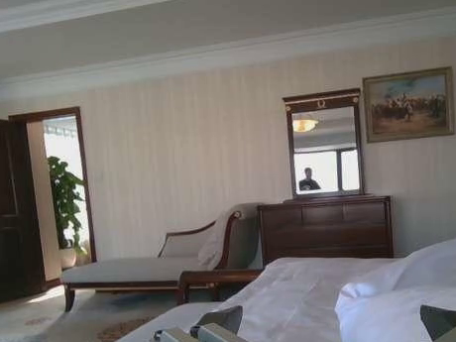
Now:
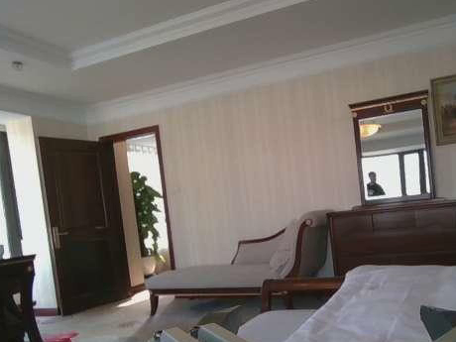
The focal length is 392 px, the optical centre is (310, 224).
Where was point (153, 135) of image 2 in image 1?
[73, 117]
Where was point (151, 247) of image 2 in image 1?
[71, 238]
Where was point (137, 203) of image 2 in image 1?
[55, 191]
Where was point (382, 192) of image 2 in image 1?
[314, 187]
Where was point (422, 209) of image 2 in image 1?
[350, 204]
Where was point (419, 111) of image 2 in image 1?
[351, 109]
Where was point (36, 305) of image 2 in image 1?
out of view
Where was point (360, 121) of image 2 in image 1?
[293, 115]
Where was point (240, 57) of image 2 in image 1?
[170, 40]
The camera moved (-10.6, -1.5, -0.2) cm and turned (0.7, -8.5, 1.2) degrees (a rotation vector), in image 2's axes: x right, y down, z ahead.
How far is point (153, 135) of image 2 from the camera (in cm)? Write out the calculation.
In image 1: (73, 117)
Lens distortion: small
Corrected for the turn = (73, 117) rotated by (-0.7, 8.5, -1.2) degrees = (145, 134)
Disparity in x = 145 - 153 = -8 px, too small to triangulate
Depth ≈ 459.3 cm
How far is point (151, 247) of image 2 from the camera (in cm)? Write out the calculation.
In image 1: (71, 238)
Lens distortion: small
Corrected for the turn = (71, 238) rotated by (-0.7, 8.5, -1.2) degrees = (145, 246)
Disparity in x = 145 - 151 = -6 px, too small to triangulate
Depth ≈ 576.5 cm
